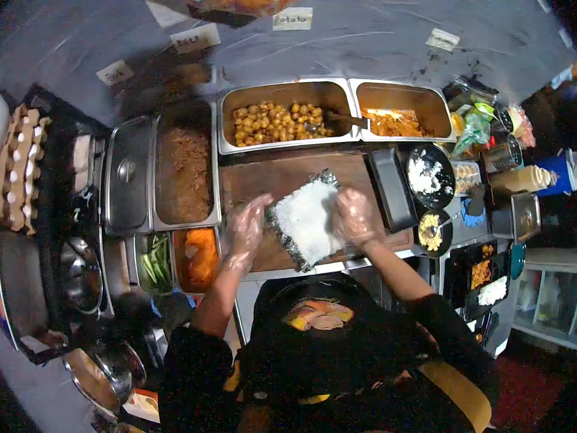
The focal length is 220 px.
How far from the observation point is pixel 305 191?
55.9 cm

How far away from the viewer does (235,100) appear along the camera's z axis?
1.583ft

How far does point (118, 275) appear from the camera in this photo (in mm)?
484

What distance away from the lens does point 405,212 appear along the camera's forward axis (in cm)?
54.3

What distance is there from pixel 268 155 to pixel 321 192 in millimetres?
172

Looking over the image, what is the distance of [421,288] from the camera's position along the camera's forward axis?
371mm

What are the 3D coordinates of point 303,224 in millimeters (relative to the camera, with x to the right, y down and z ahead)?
(38, 19, 552)

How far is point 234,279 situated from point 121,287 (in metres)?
0.410

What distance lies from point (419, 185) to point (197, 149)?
651mm

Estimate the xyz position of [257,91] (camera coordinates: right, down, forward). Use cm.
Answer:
(-7.4, -31.4, 48.8)

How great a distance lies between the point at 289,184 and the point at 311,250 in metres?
0.176

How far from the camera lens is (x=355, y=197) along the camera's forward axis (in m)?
0.492

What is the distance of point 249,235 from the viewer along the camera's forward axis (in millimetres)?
419

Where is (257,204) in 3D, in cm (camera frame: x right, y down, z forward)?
(-5.9, -2.4, 42.3)

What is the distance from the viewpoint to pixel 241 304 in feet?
3.744

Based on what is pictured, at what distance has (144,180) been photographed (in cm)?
44.8

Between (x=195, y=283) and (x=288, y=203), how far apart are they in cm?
33.3
